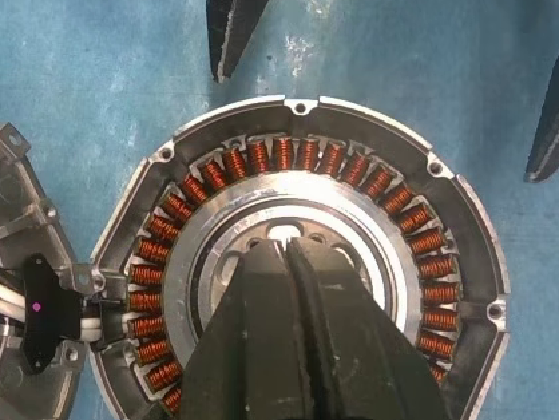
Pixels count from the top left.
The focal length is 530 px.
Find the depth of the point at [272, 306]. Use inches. The camera is 2.9 inches from the point at [272, 306].
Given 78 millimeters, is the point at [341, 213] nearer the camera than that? no
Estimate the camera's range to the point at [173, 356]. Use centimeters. Looks like 12.4 centimeters.
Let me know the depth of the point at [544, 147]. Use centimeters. It's roughly 12.0 centimeters from the lens.
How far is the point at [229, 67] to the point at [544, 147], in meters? 0.076 meters or so.
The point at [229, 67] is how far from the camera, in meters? That's 0.134 meters.
